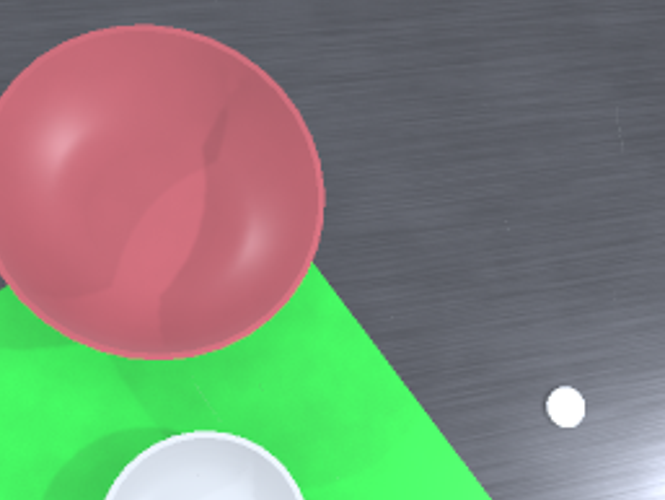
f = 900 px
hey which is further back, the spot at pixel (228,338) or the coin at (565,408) I think the coin at (565,408).
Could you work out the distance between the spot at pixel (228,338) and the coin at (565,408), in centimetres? Roughly 19.0 centimetres.
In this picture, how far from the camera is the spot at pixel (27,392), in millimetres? It's roughly 414 millimetres from the lens.
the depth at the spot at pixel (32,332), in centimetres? Looks like 42.1 centimetres.
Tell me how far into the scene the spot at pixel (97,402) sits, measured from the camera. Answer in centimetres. 42.0 centimetres, roughly.
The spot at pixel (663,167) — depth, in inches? Somewhere near 20.9 inches.
